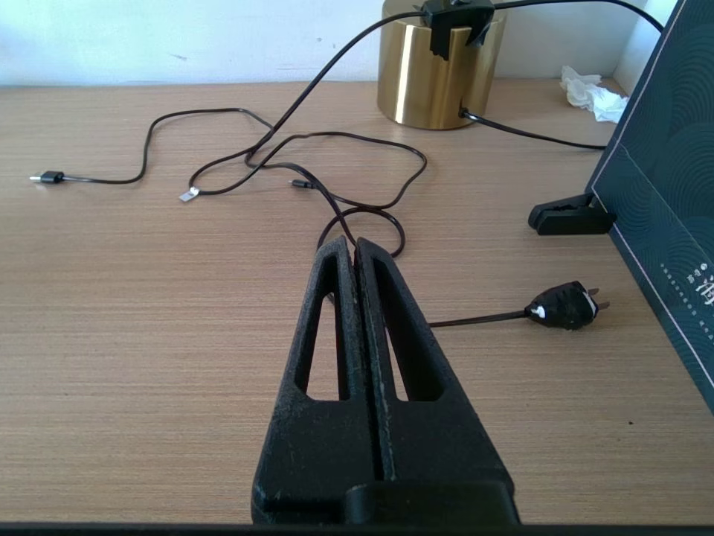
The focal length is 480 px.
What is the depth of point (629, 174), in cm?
38.4
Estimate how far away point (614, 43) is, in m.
0.56
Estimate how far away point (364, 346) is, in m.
0.09
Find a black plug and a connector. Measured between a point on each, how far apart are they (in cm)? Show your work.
Black plug: at (565, 307), depth ≈ 34.4 cm
Connector: at (50, 177), depth ≈ 46.5 cm
Gap across the image ≈ 45.1 cm
Depth gap = 46.5 − 34.4 = 12.1 cm
Distance = √(gap across the image² + depth gap²) = √(45.1² + 12.1²) = 46.7 cm
